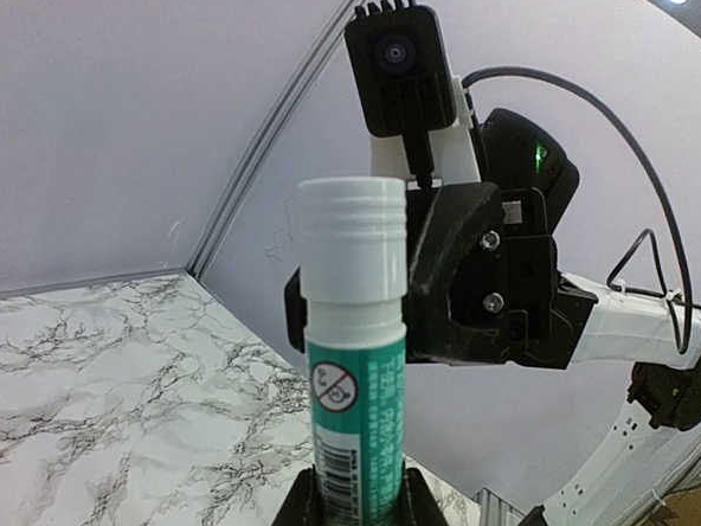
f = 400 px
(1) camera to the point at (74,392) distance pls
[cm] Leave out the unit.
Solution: 35.7
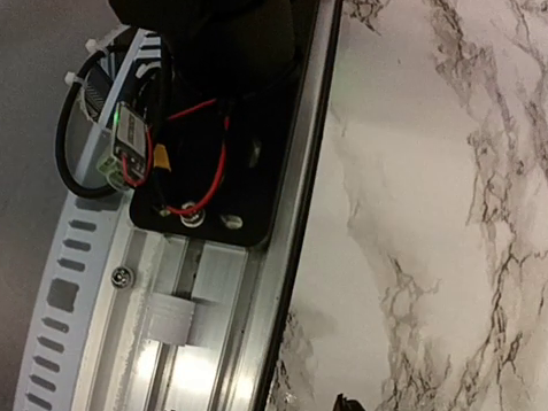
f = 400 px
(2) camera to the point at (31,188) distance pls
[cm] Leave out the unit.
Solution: 20.6
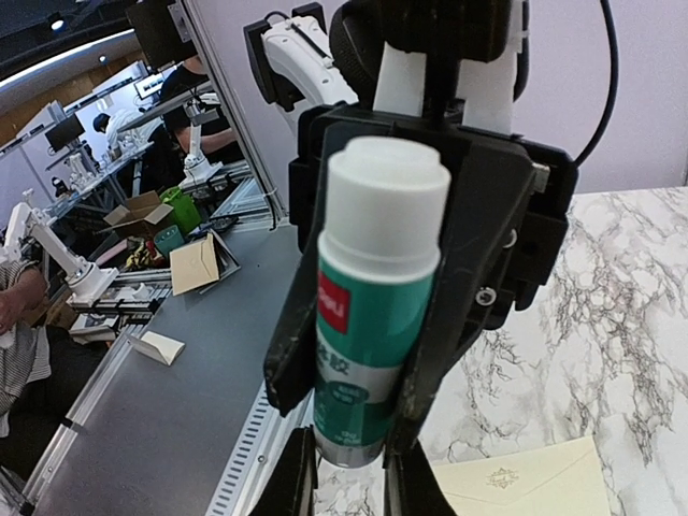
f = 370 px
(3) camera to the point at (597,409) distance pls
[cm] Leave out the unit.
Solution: 33.0
